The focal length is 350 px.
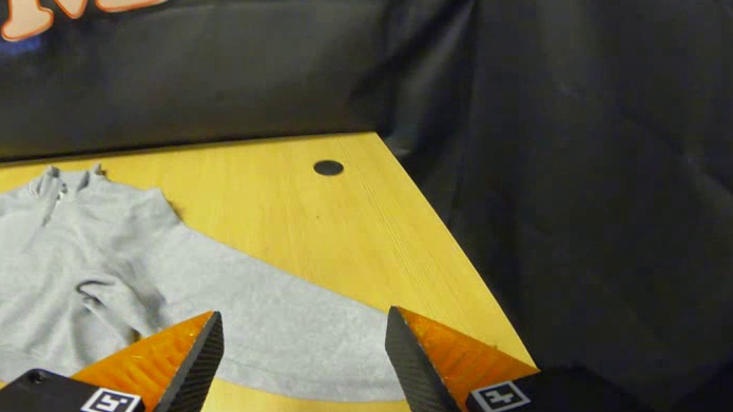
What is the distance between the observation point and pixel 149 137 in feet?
1.930

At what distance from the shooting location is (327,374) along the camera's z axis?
12.01 inches

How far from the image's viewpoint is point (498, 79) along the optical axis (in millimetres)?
698

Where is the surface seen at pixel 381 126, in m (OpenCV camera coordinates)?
(0.039, -0.210, 0.786)

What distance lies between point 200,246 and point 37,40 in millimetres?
586

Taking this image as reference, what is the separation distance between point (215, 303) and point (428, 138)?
66.5 cm

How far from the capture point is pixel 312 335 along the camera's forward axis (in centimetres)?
34.4

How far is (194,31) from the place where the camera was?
0.491 metres

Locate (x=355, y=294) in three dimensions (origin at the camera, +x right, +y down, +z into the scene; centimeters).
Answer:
(-1.0, 12.4, 40.6)

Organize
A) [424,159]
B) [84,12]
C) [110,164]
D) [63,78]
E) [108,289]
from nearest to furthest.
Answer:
[108,289], [84,12], [63,78], [110,164], [424,159]

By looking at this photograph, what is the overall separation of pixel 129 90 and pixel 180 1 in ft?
0.743

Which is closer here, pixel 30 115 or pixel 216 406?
pixel 216 406

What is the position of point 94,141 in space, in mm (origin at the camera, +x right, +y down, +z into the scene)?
(-572, -146, 539)

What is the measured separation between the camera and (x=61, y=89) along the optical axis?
434 mm

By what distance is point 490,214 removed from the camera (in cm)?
83.7

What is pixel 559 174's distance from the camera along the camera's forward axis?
63.3 cm

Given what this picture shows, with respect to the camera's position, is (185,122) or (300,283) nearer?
(300,283)

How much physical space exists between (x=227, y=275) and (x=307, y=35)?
1.704 feet

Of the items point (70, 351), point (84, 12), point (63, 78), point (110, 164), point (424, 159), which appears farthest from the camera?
point (424, 159)

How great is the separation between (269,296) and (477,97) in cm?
69.6

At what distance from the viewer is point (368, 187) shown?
1.982 ft

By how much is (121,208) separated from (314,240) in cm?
31.5

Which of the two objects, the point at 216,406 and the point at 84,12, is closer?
the point at 216,406
